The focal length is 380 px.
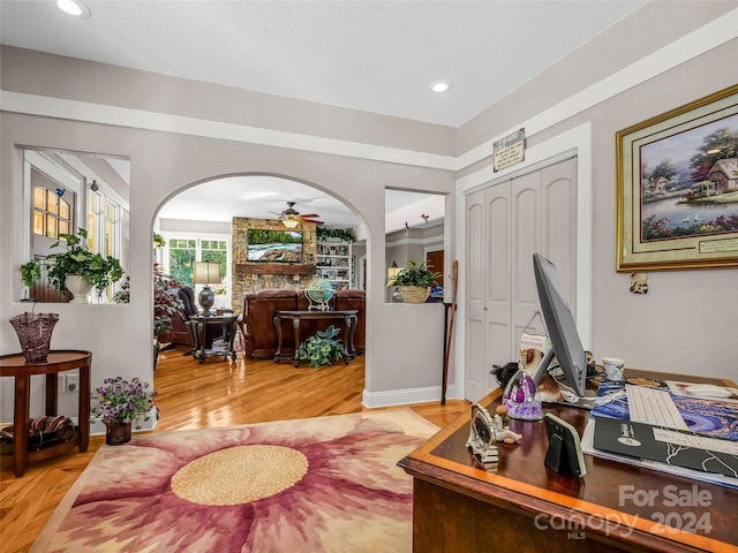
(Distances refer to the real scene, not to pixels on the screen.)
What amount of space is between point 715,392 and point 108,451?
3142 millimetres

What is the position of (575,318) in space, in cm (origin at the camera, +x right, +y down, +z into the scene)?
(136, 28, 253)

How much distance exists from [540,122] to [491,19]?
86 centimetres

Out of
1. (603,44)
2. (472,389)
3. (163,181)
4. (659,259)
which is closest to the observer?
(659,259)

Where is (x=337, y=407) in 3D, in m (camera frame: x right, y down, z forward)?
(-0.28, 1.16, 3.41)

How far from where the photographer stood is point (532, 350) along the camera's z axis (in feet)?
3.79

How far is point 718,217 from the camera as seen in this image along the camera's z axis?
5.93 feet

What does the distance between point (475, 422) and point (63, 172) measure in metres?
4.40

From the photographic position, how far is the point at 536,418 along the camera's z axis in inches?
38.5

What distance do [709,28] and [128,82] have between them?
3.58 metres

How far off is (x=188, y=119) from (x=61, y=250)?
6.44 feet

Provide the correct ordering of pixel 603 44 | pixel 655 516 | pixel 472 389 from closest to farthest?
pixel 655 516 < pixel 603 44 < pixel 472 389

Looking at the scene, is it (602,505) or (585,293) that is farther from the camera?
(585,293)

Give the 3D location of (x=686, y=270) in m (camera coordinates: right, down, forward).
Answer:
(1.60, -0.03, 1.93)

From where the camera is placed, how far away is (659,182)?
6.70 ft

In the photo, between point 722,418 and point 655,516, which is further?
point 722,418

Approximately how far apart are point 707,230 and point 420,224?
598 centimetres

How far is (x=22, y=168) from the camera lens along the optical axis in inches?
107

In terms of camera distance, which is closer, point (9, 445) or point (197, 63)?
point (9, 445)

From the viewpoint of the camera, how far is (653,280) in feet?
6.82

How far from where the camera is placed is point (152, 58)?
8.98 feet

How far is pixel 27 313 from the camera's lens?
229 centimetres

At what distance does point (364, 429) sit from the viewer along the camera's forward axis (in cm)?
288
